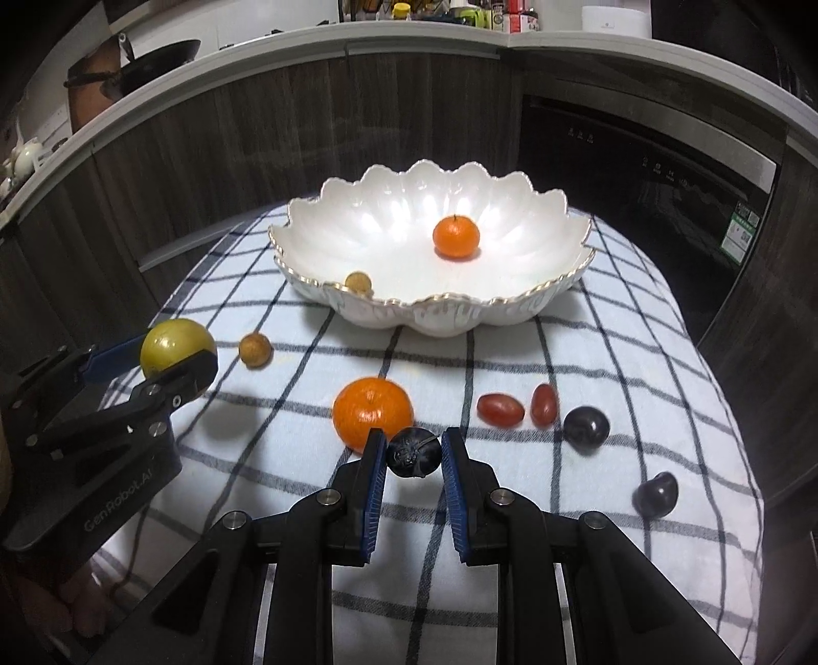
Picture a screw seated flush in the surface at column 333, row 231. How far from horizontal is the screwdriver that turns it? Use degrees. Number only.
41
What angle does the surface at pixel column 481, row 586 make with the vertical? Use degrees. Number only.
90
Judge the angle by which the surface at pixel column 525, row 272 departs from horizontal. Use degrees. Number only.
20
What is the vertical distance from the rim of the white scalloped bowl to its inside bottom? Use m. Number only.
0.061
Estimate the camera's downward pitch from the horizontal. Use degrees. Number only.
43
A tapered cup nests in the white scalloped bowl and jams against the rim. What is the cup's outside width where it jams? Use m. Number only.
0.272
